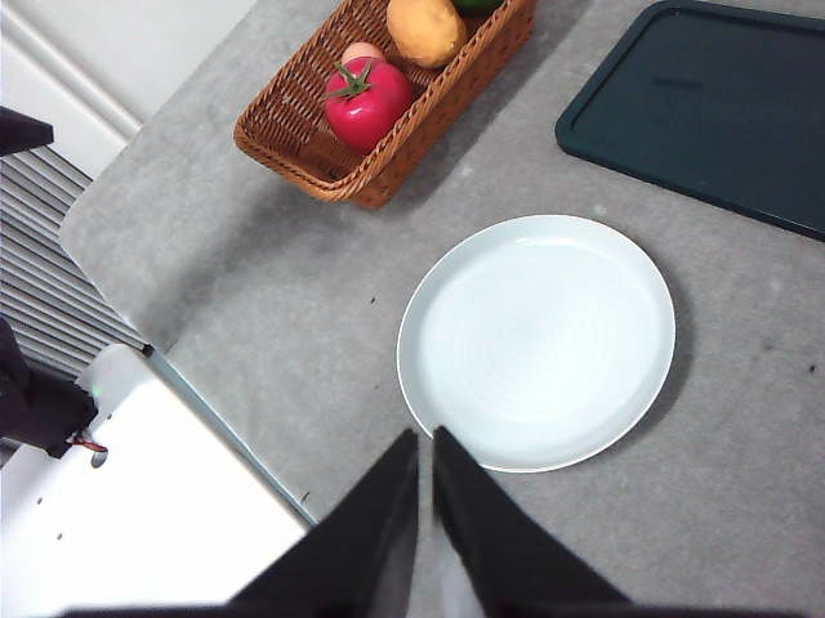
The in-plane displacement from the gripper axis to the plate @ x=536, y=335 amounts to 7.8cm right and 9.0cm down.
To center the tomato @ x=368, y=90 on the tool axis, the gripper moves 4.6cm left and 6.5cm up.
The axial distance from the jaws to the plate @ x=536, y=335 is 26.0cm.
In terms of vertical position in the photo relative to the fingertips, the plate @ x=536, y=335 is further up.
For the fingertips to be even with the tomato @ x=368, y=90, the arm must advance 41.4cm.
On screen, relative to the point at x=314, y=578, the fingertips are higher.
